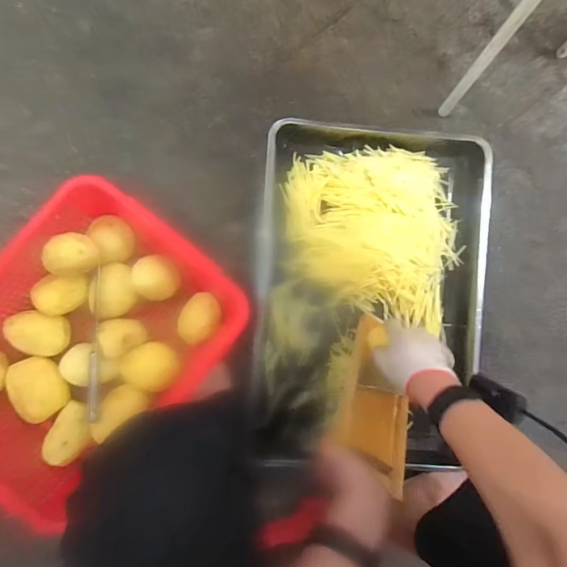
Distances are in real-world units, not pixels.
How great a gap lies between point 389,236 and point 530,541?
1.478 feet

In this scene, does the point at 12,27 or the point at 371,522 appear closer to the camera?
the point at 371,522

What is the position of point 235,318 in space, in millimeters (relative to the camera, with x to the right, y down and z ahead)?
(-73, 54, 606)

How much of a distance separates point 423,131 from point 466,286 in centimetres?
28.9

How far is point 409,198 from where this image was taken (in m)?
0.669

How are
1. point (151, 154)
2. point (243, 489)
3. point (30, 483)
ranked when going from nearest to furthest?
point (243, 489), point (30, 483), point (151, 154)

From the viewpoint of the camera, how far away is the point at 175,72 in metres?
0.682

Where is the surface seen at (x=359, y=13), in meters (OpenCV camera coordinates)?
(0.138, -0.490, 0.721)

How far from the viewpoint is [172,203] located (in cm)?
66.3

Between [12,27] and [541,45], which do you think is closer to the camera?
[12,27]

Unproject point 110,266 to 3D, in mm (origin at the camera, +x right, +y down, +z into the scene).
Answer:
(-256, -25, 588)

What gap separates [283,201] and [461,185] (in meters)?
0.314

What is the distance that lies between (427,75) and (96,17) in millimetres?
585

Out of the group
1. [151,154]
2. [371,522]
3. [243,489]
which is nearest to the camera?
[243,489]

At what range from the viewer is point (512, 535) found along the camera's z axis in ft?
1.066

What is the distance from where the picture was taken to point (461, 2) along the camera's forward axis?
0.729m

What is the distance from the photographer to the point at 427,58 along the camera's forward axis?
0.723 m

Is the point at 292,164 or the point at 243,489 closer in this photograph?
the point at 243,489

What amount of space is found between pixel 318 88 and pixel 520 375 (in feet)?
2.074

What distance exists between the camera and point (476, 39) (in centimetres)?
72.4

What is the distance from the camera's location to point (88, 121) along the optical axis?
65.1 centimetres

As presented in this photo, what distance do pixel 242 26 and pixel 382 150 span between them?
329 mm

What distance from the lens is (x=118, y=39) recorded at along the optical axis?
67.1 centimetres
